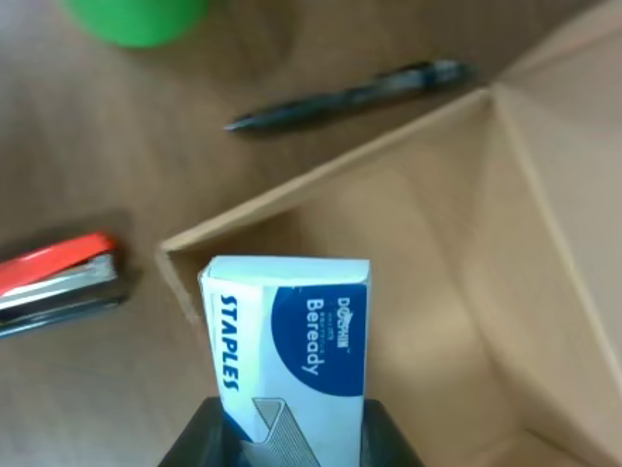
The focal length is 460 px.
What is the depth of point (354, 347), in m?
0.077
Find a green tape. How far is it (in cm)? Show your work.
Position in the image: (137, 23)
Endpoints: (82, 23), (195, 23)
Size in the image = 195 - 82 = 113 px
True size ~ 5.9 cm
Distance from the camera = focal length * true size / size in the image = 460 * 5.9 / 113 = 24.0 cm
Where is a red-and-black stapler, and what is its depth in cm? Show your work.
Position in the image: (55, 284)
Endpoints: (2, 263), (21, 331)
Size in the image = sqrt((21 - 2)**2 + (331 - 263)**2) = 71 px
True size ~ 3.7 cm
Distance from the camera = focal length * true size / size in the image = 460 * 3.7 / 71 = 24.0 cm
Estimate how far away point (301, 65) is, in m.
0.264
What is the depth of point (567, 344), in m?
0.199
